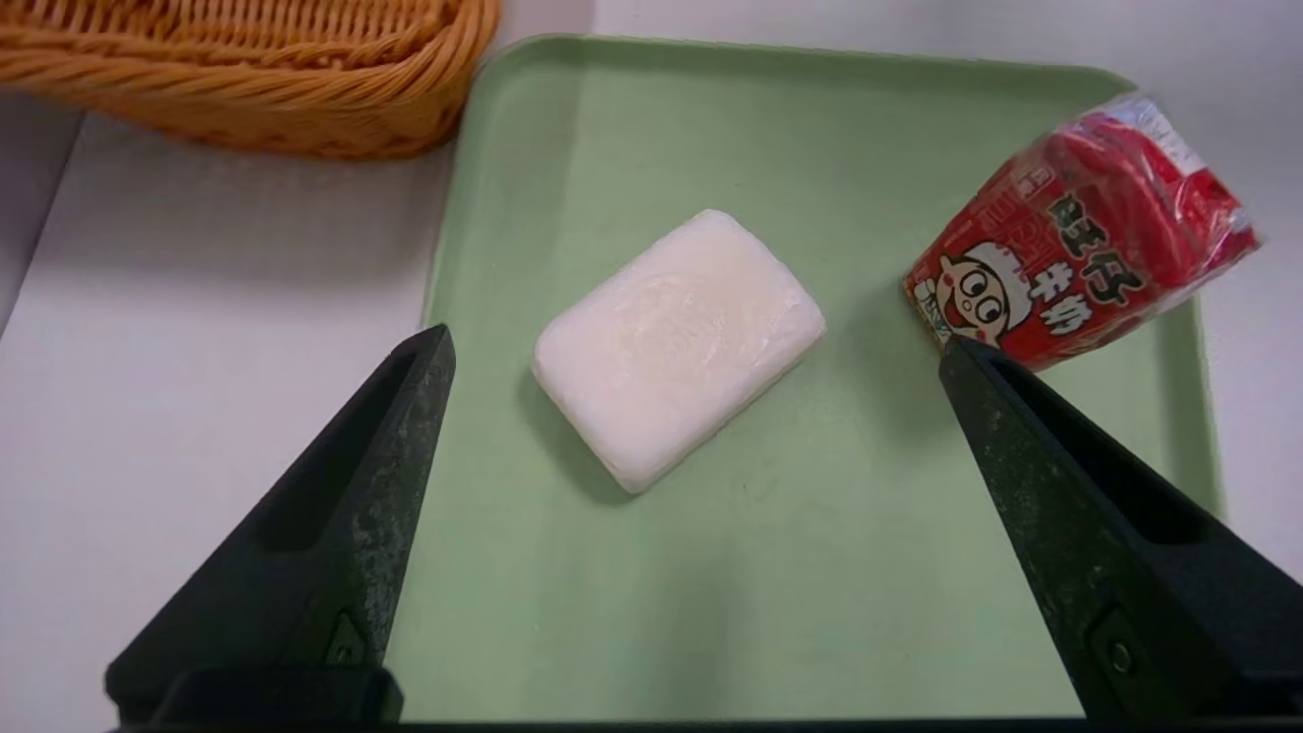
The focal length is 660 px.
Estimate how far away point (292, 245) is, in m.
0.256
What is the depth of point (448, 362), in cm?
12.1
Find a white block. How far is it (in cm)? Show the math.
Location: (678, 344)
Endpoints: (573, 425), (777, 260)
Size in the image = √((777 − 573)² + (425 − 260)²) = 262 px
Real size ≈ 8.5 cm
Depth = focal length × real size ÷ size in the image = 660 × 8.5 ÷ 262 = 21.4 cm
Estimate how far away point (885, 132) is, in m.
0.256
